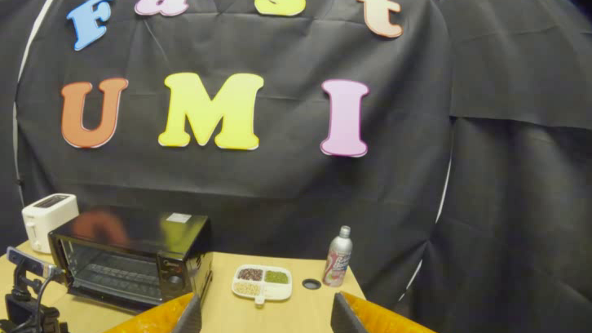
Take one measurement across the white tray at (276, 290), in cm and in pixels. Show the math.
Actual size ≈ 15.6 cm
Edges: (232, 280), (291, 285)
Size in pixels = √((291 - 232)² + (285 - 280)²) = 59 px
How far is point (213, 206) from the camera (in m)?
0.860
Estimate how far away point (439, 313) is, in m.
0.677
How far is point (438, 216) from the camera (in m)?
0.799
